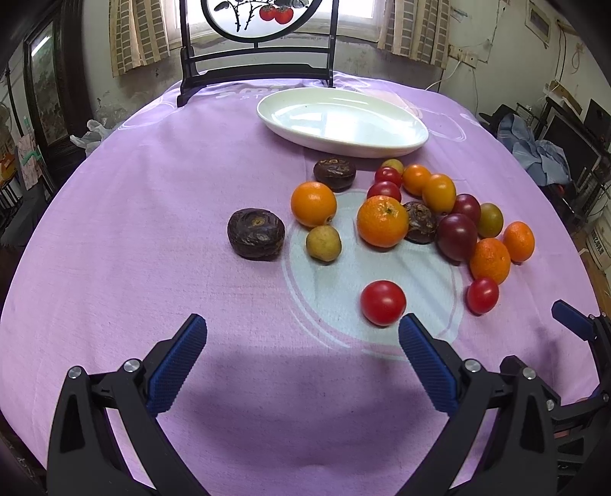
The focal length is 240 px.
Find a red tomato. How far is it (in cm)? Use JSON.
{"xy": [383, 302], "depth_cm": 13.8}
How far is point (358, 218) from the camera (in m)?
0.19
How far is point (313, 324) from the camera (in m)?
0.15
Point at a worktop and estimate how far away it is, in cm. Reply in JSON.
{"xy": [134, 236], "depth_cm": 18.6}
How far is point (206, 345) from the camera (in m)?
0.14
